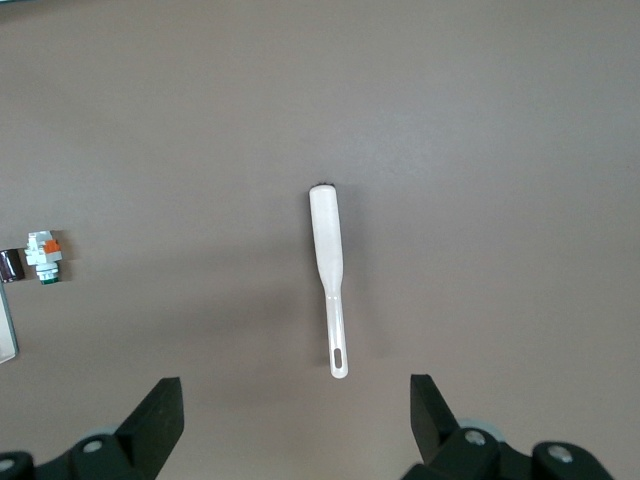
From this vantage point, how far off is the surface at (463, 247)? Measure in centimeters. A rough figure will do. 61 centimeters
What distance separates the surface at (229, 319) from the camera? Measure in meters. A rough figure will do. 0.64 meters
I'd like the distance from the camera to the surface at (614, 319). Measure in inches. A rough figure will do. 24 inches
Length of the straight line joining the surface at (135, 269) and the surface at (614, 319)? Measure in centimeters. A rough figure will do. 78 centimeters
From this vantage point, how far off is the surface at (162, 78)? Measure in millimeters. 585 millimeters
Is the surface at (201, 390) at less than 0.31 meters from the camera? no
